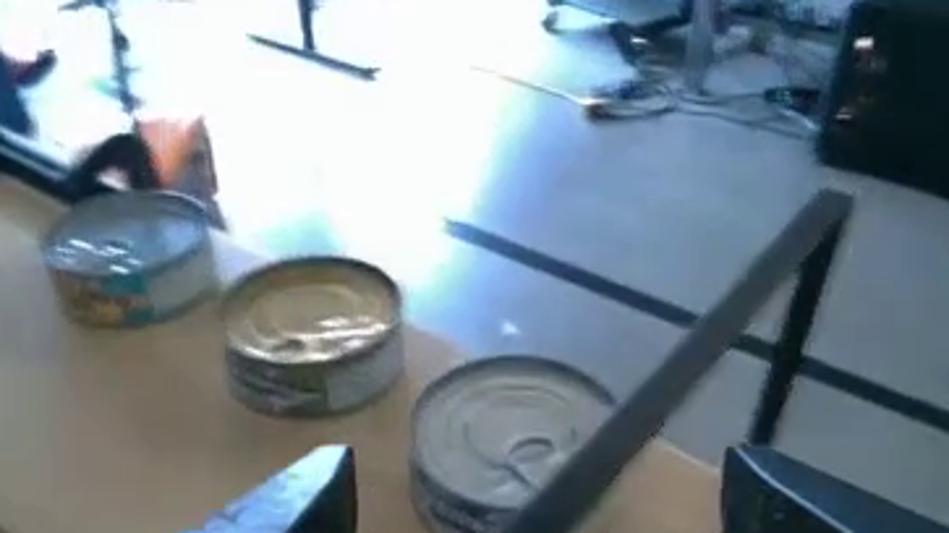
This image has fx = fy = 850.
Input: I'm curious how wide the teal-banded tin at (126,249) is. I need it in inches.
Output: Roughly 3.0 in.
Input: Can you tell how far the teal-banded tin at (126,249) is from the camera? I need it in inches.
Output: The camera is 16.8 in from the teal-banded tin at (126,249).
